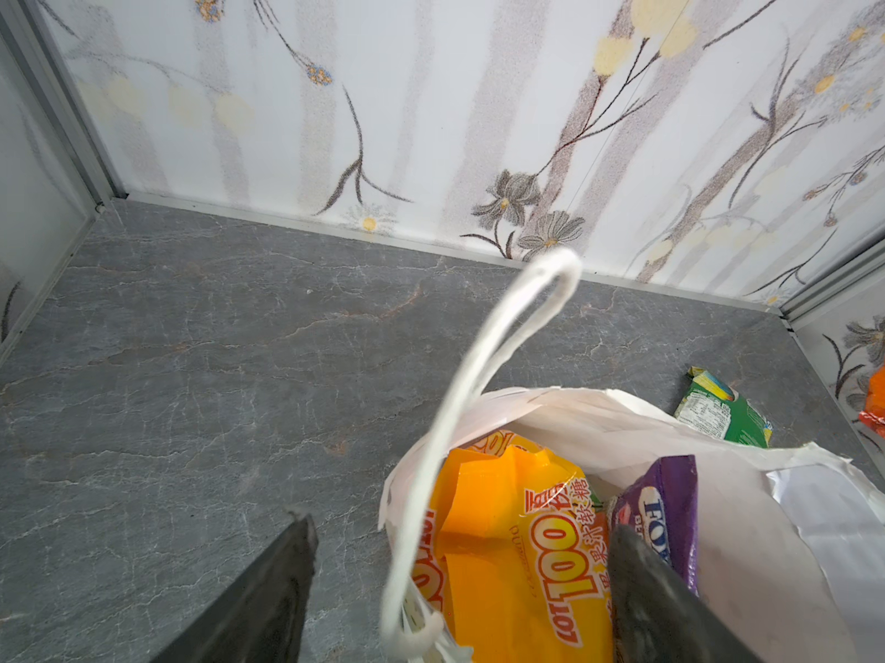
In image pixel coordinates, with x growing rightward, does the purple packet at (666,504) have a smaller x value than the yellow-orange packet at (493,546)? Answer: no
If the camera had to face away from the purple packet at (666,504), which way would it rotate, right or left? Answer: left
